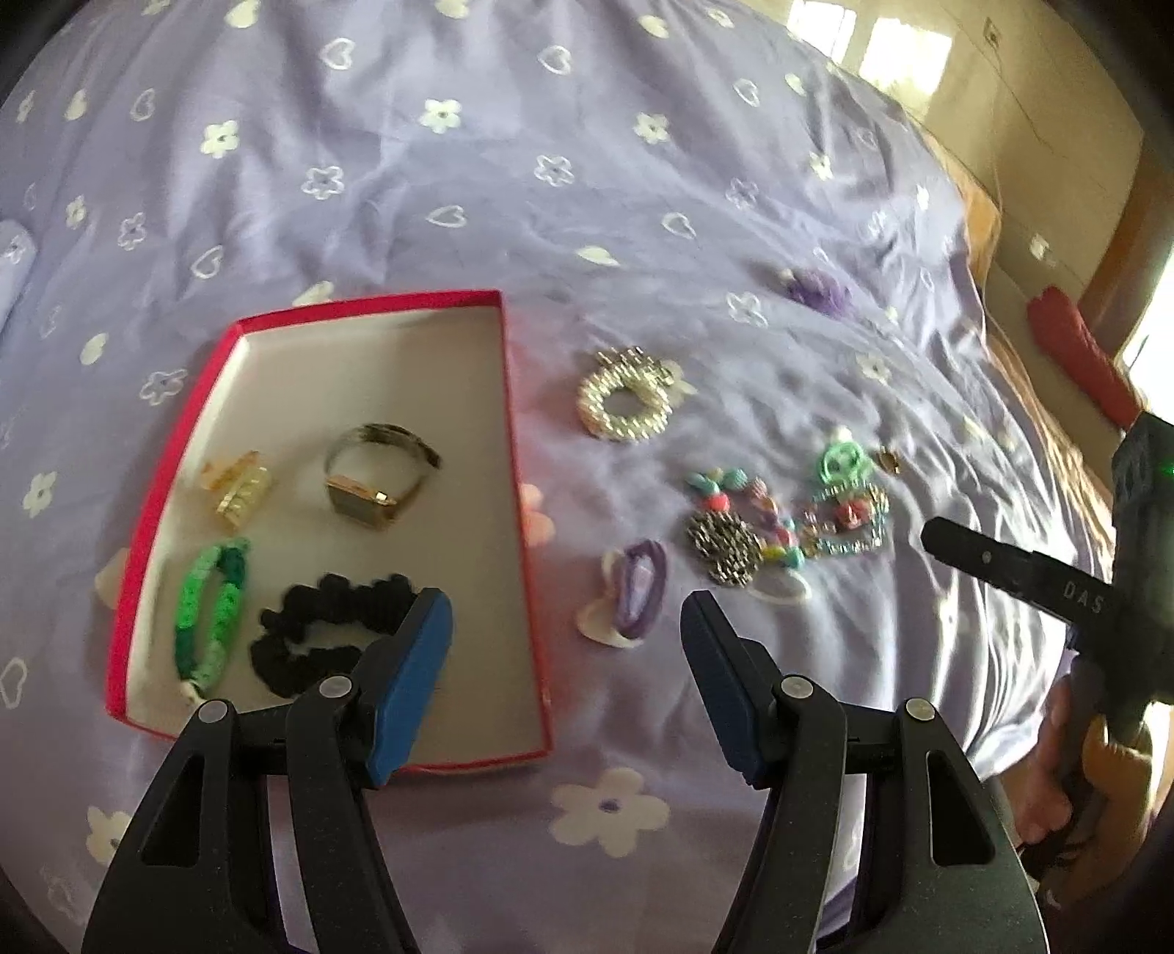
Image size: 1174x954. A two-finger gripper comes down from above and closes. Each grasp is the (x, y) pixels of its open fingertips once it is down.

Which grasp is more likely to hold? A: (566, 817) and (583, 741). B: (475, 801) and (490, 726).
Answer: B

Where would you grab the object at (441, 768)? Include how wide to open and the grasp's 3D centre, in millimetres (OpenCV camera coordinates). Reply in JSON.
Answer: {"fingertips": [[493, 616], [566, 635]], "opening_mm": 32, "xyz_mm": [-15, 60, 185]}

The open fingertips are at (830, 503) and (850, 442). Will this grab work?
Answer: No

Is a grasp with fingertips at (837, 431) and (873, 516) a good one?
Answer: Yes

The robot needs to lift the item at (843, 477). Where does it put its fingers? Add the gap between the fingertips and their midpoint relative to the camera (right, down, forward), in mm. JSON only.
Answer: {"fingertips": [[817, 430], [864, 514]], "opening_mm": 71, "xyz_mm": [186, -9, 266]}

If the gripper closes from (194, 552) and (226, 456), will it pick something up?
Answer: No

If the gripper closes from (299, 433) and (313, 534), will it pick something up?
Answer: No

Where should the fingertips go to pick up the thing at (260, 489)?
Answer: [[236, 451], [239, 553]]

